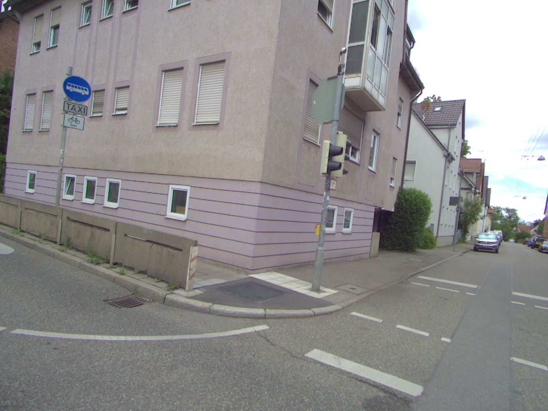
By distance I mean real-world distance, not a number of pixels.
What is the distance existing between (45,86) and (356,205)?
1175cm

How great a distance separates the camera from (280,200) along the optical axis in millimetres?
7446

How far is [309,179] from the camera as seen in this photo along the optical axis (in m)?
8.34

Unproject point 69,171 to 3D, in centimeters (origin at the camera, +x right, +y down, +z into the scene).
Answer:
(-660, -106, 1148)

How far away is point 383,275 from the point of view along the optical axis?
30.2 ft

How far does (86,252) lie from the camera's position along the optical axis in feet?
23.2

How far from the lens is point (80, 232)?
23.9 ft

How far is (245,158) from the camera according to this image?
7.14 meters

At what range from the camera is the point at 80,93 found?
8.42 metres

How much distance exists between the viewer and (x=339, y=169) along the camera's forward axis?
621 centimetres

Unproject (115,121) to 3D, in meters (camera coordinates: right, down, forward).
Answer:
(-4.51, -2.31, 10.07)

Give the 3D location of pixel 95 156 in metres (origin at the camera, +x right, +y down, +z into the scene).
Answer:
(-5.35, -1.42, 10.59)

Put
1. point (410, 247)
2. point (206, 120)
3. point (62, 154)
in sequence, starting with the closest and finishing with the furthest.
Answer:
point (206, 120)
point (62, 154)
point (410, 247)

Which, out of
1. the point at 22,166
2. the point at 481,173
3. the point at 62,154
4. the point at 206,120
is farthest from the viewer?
the point at 481,173

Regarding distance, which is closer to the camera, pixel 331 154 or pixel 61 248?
pixel 331 154

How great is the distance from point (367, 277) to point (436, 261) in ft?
26.0

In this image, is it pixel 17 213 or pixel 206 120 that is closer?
pixel 206 120

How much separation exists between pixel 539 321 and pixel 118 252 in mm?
8030

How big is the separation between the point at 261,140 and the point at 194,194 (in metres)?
2.21

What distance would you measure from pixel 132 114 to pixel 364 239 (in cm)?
833

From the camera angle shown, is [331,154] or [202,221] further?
[202,221]

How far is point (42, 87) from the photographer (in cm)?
1298

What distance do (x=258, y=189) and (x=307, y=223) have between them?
7.09 ft
